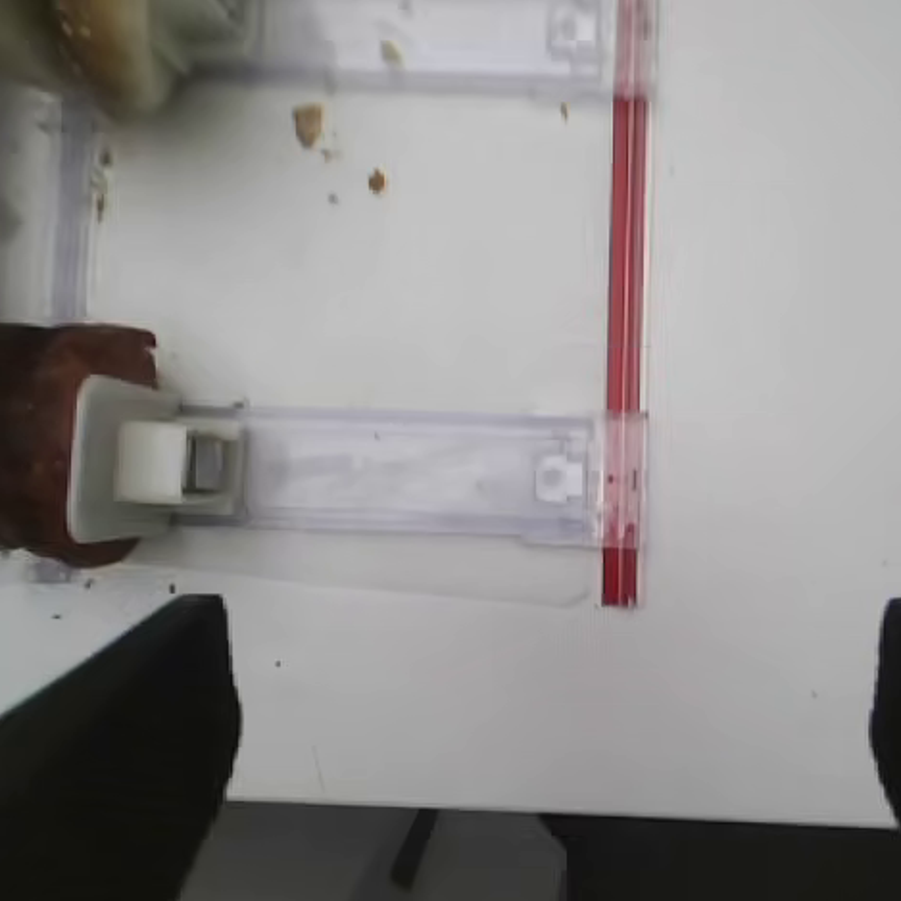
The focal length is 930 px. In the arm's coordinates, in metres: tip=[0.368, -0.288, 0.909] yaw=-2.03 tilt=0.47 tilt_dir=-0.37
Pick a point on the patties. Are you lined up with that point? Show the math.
Patties: at (24, 460)
Spot straight below the gripper: (574, 573)
Offset right in the picture ≈ -0.123 m
Offset up in the picture ≈ 0.030 m
Picture right, in the arm's axes = (cos(yaw), sin(yaw)) = (cos(-2.03), sin(-2.03)) = (-0.443, -0.896)
Picture up, in the arm's axes = (-sin(yaw), cos(yaw)) = (0.896, -0.443)
Move = offset right × picture right + offset up × picture up = -0.123 × (-0.443, -0.896) + 0.030 × (0.896, -0.443) = (0.081, 0.097) m
New position = tip + move = (0.368, -0.288) + (0.081, 0.097) = (0.449, -0.191) m
Distance to move = √(0.081² + 0.097²) = 0.126 m
Lined up (within 0.02 m)? 0.126 ≥ 0.02, so no
